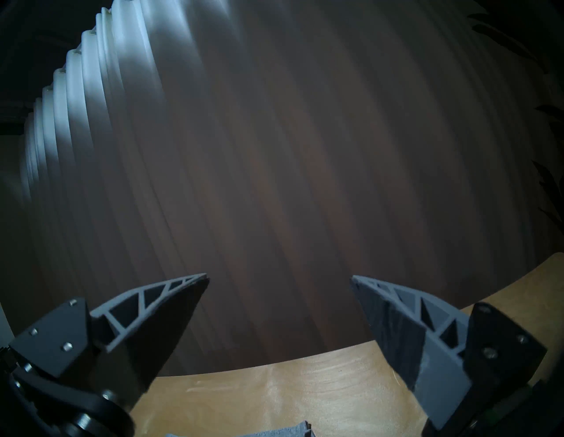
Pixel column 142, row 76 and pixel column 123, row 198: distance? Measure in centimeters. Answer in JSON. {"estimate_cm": 63.4}
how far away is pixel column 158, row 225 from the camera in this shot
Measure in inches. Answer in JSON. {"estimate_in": 39.6}
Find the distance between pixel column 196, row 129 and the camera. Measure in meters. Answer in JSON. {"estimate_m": 0.907}
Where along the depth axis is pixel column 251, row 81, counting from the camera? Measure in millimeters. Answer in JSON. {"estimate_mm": 830}
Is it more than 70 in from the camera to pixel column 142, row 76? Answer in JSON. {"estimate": false}
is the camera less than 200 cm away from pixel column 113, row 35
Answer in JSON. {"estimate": true}
